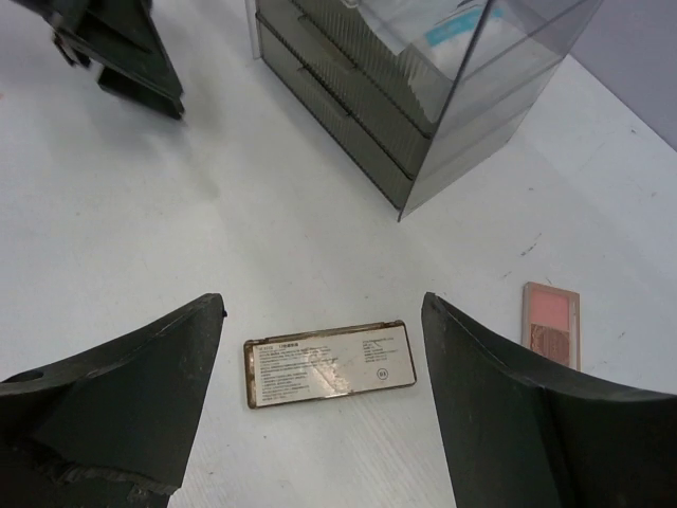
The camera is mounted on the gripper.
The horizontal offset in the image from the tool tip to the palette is 185 mm to the right.
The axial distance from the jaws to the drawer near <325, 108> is 276 mm.
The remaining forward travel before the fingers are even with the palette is 96 mm.
